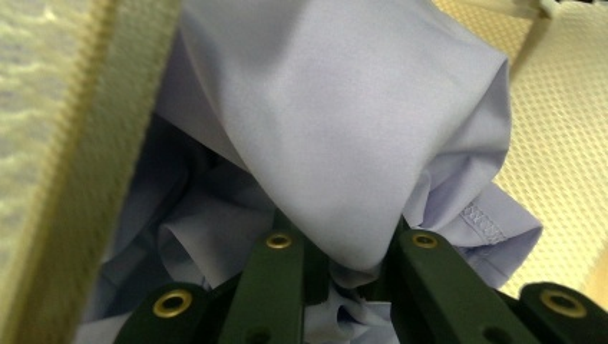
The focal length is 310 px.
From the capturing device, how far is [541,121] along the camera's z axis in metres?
0.180

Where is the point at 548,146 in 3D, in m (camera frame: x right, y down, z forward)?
(0.141, -0.015, 0.179)

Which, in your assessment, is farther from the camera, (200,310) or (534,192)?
(534,192)

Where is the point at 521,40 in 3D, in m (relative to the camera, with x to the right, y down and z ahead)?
(0.126, -0.077, 0.180)

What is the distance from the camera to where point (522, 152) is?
17.9 cm

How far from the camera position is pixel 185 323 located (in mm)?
54

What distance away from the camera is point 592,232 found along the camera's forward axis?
0.167m

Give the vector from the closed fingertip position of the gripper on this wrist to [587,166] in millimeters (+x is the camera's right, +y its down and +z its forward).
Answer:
(150, -10, 60)

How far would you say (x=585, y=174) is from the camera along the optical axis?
6.83 inches

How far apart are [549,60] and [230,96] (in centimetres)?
19.7

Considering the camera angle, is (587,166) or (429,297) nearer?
(429,297)

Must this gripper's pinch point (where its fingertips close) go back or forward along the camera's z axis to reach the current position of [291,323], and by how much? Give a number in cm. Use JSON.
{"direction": "back", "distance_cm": 6.1}

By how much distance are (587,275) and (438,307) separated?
0.553ft

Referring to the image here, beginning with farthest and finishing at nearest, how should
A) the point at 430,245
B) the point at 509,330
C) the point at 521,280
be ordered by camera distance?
the point at 521,280 → the point at 430,245 → the point at 509,330

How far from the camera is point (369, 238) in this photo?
74mm

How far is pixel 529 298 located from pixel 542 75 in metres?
0.176

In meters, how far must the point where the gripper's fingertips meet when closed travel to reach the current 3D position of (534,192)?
0.135

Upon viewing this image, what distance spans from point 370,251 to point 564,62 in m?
0.187

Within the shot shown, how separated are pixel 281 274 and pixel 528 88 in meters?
0.193

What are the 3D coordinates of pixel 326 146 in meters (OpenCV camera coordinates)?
(0.005, -0.006, 0.073)

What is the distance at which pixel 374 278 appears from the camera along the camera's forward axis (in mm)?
79

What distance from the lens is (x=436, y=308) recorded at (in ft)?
0.180

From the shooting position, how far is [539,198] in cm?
17.3

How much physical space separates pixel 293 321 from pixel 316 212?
0.028m

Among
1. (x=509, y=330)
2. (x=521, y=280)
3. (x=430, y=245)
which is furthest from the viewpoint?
(x=521, y=280)

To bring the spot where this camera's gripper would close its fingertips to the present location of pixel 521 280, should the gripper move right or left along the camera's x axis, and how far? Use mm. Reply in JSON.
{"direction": "right", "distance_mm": 102}

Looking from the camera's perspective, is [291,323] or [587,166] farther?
[587,166]
